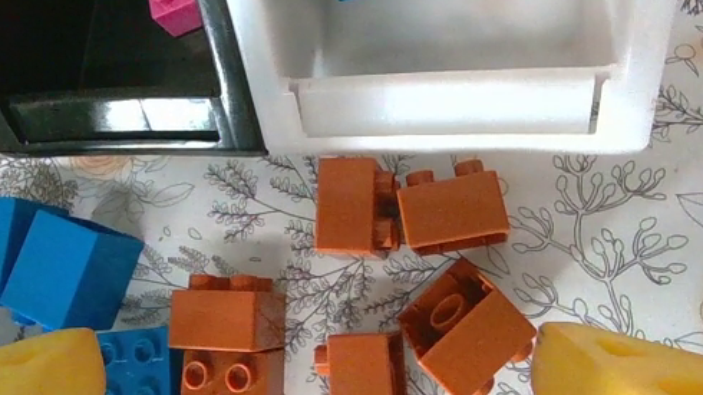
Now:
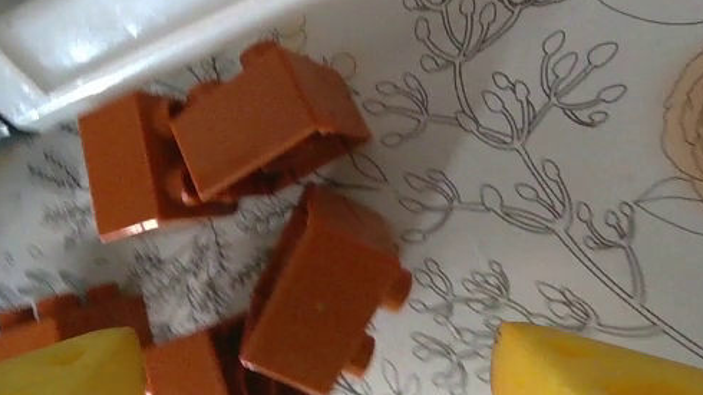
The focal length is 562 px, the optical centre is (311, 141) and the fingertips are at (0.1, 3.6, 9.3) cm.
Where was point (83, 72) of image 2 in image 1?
[341, 134]
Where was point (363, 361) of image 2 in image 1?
[486, 390]
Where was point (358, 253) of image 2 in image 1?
[516, 319]
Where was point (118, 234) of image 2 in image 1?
[330, 251]
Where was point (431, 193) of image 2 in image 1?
[538, 291]
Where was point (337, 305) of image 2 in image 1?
[490, 347]
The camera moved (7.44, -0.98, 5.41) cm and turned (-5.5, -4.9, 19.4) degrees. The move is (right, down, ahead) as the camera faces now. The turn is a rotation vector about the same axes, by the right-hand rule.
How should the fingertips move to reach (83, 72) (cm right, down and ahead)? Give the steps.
Same point in image 1: (341, 134)
Lens distortion: small
Without the rotation = (341, 134) rotated by (5.5, 4.9, -19.4) degrees = (376, 63)
Disparity in x = 376 − 83 = 293 px
Pixels from centre = 376 − 311 = 65 px
Depth = (focal length × move right − pixels from centre × move ahead) ÷ disparity = (562 × 7.44 − 65 × 5.41) ÷ 293 = (4181.28 − 351.65) ÷ 293 = 3829.63 ÷ 293 = 13.1 cm
Right of the camera = (x − centre x) × depth ÷ focal length = (83 − 311) × 13.1 ÷ 562 = -5.3 cm
Down from the camera = (y − centre y) × depth ÷ focal length = (72 − 141) × 13.1 ÷ 562 = -1.6 cm
Offset = (right, down, depth) − fingertips = (-5.3, -1.6, 13.1) − (0.1, 3.6, 9.3) = (-5.4, -5.2, 3.8) cm
Between the fingers? no
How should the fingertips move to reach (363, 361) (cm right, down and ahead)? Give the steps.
Same point in image 1: (486, 390)
Lens distortion: small
Without the rotation = (486, 390) rotated by (5.5, 4.9, -19.4) degrees = (598, 257)
Disparity in x = 598 − 363 = 235 px
Pixels from centre = 598 − 311 = 287 px
Depth = (focal length × move right − pixels from centre × move ahead) ÷ disparity = (562 × 7.44 − 287 × 5.41) ÷ 235 = (4181.28 − 1552.67) ÷ 235 = 2628.61 ÷ 235 = 11.2 cm
Right of the camera = (x − centre x) × depth ÷ focal length = (363 − 311) × 11.2 ÷ 562 = 1.0 cm
Down from the camera = (y − centre y) × depth ÷ focal length = (361 − 141) × 11.2 ÷ 562 = 4.4 cm
Offset = (right, down, depth) − fingertips = (1.0, 4.4, 11.2) − (0.1, 3.6, 9.3) = (0.9, 0.8, 1.9) cm
Between the fingers? maybe
